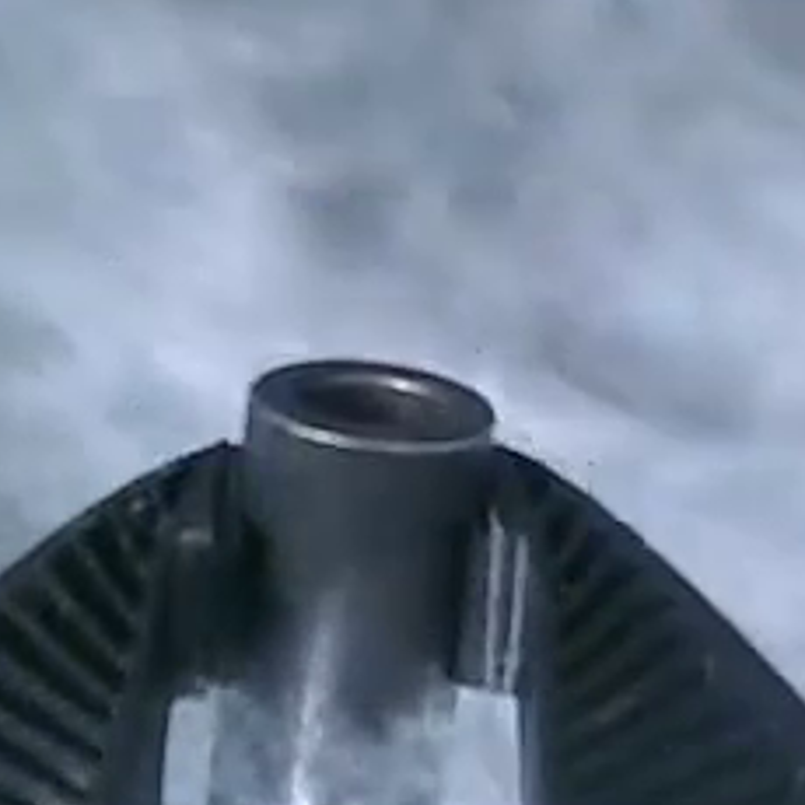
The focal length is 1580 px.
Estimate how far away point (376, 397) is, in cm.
11.9
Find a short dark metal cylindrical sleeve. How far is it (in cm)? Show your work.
Pixel: (362, 484)
Edges: (245, 609), (453, 639)
Apparent size = √((453 − 245)² + (639 − 609)²) = 210 px
True size ≈ 1.5 cm
Depth = focal length × true size / apparent size = 1580 × 1.5 / 210 = 11.3 cm
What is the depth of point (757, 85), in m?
0.15
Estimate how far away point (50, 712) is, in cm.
9.5
